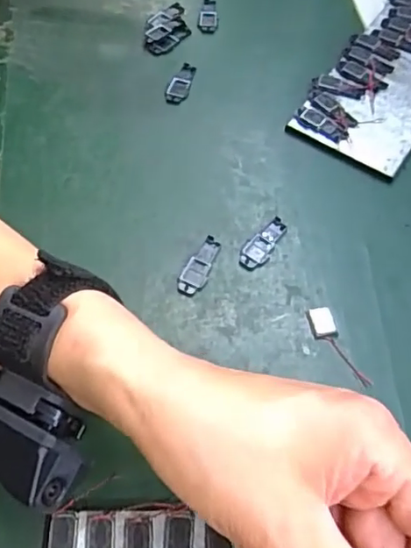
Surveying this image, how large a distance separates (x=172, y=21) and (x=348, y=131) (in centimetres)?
17.3

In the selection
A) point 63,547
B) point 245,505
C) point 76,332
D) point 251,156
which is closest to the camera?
point 245,505

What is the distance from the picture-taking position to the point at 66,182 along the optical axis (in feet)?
1.203

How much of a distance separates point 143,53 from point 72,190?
0.445ft

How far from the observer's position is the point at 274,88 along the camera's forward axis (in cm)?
40.0

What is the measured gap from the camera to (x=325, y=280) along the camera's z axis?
0.341 metres

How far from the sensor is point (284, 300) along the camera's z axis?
1.094ft

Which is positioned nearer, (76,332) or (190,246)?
(76,332)

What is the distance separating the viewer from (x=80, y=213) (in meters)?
0.357

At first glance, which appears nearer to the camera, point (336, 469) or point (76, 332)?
point (336, 469)

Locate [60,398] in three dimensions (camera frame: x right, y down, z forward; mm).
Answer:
(-63, 53, 251)

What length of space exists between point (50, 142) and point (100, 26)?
0.125 meters

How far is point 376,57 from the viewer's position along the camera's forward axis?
415 mm

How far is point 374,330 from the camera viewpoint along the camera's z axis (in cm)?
32.9

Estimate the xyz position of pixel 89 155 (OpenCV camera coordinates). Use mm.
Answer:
(-78, -81, 374)

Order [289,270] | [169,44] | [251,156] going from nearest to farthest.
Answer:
[289,270], [251,156], [169,44]

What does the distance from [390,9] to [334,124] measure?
142 millimetres

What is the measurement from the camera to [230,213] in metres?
0.357

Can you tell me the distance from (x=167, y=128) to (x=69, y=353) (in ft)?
0.702

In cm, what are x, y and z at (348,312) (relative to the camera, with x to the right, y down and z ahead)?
(8.3, 2.1, 33.3)

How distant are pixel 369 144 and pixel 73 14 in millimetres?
260

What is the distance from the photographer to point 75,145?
37.8 centimetres

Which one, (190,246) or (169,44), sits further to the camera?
(169,44)
